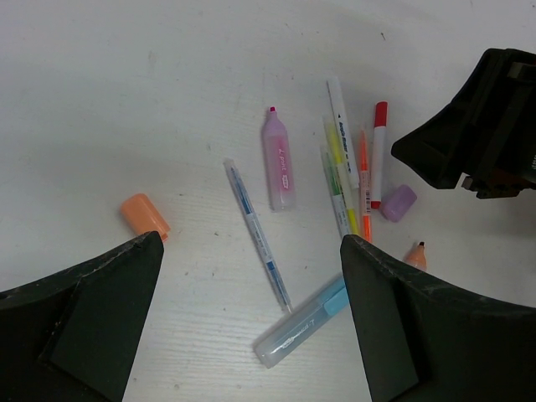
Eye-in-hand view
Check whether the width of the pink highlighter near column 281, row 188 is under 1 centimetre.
no
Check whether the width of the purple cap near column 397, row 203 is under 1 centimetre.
no
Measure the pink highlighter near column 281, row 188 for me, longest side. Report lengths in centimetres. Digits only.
10.2
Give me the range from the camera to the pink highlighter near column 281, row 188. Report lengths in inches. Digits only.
12.3
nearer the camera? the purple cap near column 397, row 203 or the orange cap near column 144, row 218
orange cap
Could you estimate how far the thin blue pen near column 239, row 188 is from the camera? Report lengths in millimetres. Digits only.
310
